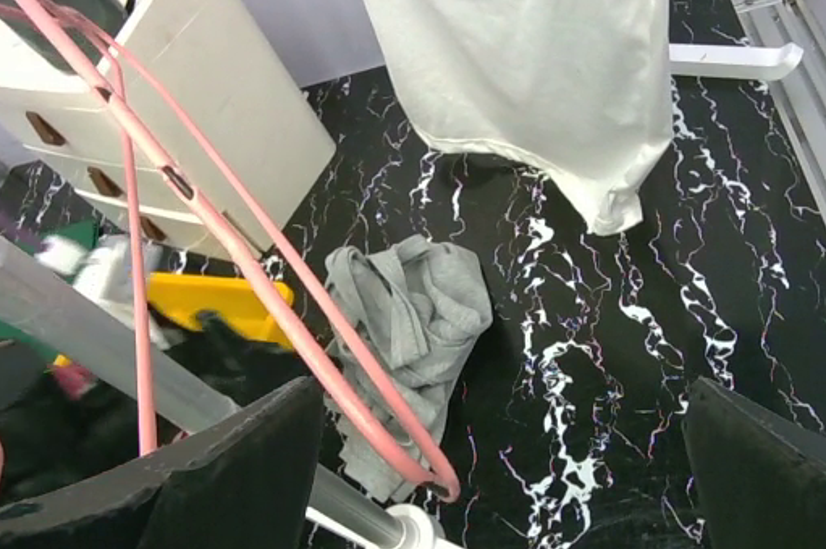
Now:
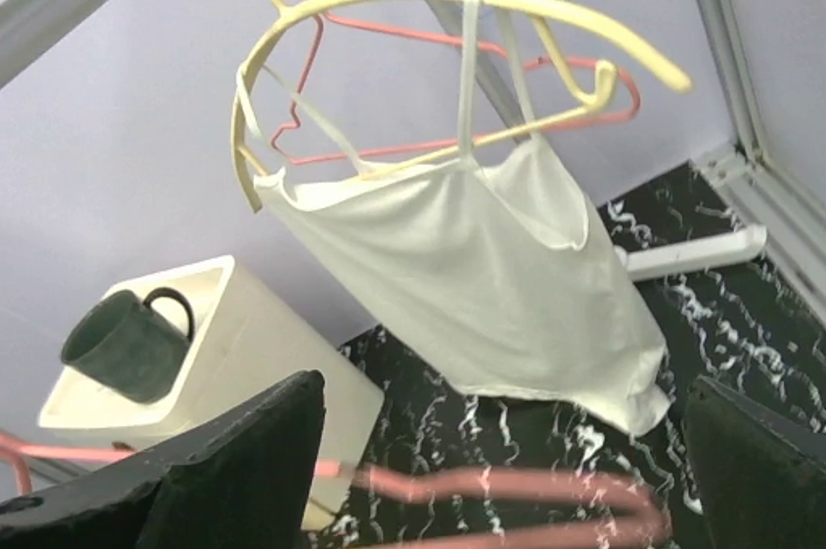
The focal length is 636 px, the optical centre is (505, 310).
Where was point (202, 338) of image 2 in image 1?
[143, 13]
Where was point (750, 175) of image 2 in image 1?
[778, 9]
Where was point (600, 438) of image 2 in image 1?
[550, 232]
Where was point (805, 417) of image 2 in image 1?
[755, 254]
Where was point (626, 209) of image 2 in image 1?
hidden
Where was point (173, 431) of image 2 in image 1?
[98, 109]
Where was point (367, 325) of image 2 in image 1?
[332, 74]
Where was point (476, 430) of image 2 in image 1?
[425, 200]
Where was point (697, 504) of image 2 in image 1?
[630, 311]
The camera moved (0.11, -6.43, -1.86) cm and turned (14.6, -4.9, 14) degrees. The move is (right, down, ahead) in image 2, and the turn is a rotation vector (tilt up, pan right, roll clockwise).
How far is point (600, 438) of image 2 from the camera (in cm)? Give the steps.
Match in image 1: (550, 232)
Lens distortion: small
With the camera's turn undone = (550, 232) rotated by (-14.6, 4.9, -14) degrees = (604, 378)
Parallax in y = 378 − 438 = -60 px
Pixels from centre = 378 − 310 = 68 px
Depth = (focal length × move down − pixels from centre × move ahead) / parallax = (636 × (-6.43) − 68 × (-1.86)) / (-60) = (-4089.48 − (-126.48)) / (-60) = -3963 / (-60) = 66.0 cm
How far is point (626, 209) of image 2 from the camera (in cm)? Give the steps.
Match in image 1: hidden, so can't triangulate
Depth ≈ 87.2 cm
